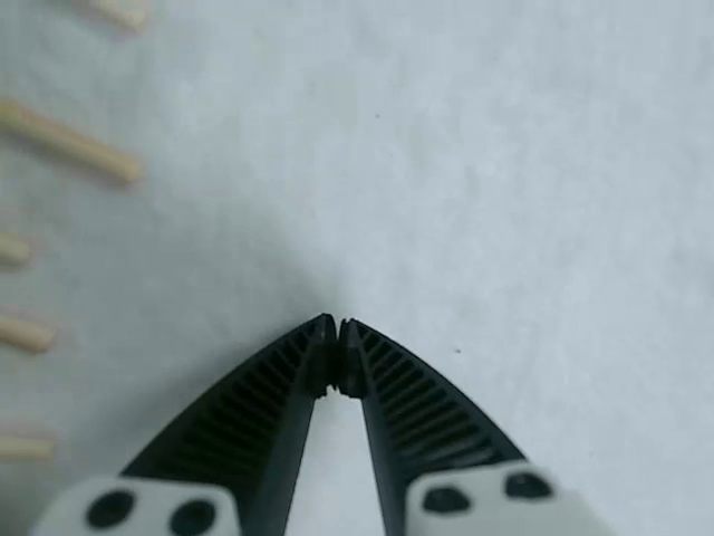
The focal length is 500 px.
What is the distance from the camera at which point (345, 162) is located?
14.5cm

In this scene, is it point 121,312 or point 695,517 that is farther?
point 695,517

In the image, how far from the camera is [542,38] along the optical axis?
0.159 m

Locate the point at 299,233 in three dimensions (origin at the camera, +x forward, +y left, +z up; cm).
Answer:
(14.2, 2.0, 1.0)

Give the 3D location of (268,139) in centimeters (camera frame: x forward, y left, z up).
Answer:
(14.0, 2.8, 3.6)

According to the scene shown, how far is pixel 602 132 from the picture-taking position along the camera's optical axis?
16.4 centimetres

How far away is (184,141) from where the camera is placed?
0.135 m

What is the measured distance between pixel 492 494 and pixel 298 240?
0.281 ft

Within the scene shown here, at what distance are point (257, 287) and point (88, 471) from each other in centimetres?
6.4

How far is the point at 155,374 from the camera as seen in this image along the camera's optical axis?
0.441 feet

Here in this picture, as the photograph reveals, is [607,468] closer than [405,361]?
No

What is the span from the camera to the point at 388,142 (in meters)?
0.148

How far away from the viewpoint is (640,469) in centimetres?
17.5

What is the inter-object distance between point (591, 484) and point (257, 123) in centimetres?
15.8

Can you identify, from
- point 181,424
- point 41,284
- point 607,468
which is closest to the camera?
point 181,424

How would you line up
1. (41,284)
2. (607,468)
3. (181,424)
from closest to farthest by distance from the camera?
1. (181,424)
2. (41,284)
3. (607,468)

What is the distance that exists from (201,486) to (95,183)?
0.086m

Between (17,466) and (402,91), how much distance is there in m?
0.144

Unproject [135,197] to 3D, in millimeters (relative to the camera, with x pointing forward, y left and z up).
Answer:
(132, 61, 19)

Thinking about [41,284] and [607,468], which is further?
[607,468]

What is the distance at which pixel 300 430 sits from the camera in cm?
10.8

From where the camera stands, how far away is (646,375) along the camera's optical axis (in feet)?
0.568
